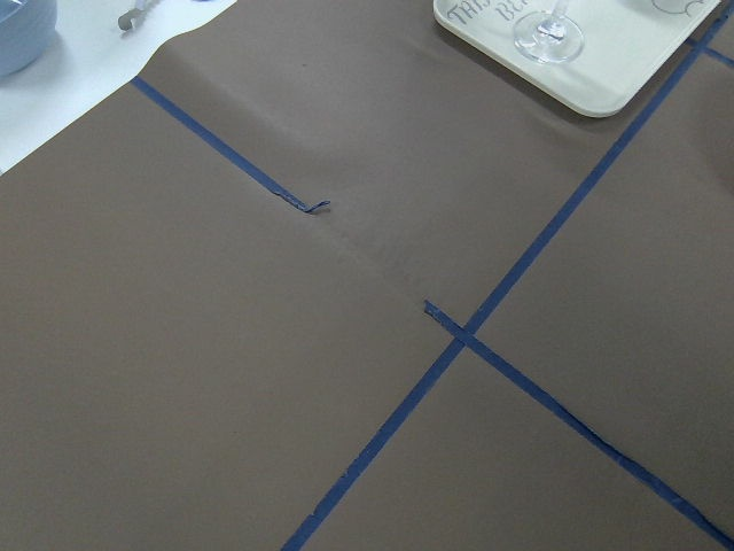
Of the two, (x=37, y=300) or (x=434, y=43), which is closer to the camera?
(x=37, y=300)

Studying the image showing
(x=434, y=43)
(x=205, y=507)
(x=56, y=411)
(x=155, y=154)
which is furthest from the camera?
(x=434, y=43)

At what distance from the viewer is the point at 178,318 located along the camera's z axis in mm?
416

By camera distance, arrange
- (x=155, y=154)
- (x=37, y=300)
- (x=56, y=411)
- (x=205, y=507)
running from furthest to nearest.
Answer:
(x=155, y=154) > (x=37, y=300) > (x=56, y=411) > (x=205, y=507)

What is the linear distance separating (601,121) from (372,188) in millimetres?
226

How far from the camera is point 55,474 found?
1.214 ft

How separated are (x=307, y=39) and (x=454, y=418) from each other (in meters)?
0.39

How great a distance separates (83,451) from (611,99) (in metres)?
0.54

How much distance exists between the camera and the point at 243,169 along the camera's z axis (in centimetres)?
47.3

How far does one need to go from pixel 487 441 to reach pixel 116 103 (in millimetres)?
444

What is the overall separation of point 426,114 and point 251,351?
0.27 meters

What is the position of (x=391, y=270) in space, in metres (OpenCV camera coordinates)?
(0.020, -0.007, 0.434)

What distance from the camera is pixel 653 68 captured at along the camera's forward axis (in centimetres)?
51.6

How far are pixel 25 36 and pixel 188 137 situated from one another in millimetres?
289

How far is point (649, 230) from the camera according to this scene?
1.470ft

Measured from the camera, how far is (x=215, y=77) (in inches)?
20.28

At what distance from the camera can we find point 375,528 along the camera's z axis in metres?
0.36

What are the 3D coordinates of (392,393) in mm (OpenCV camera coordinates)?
(19, 84, 393)

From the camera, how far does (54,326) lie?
1.357 feet

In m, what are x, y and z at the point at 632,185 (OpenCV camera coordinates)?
(0.232, -0.082, 0.466)

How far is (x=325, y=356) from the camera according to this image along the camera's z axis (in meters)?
0.40

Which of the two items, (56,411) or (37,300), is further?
(37,300)
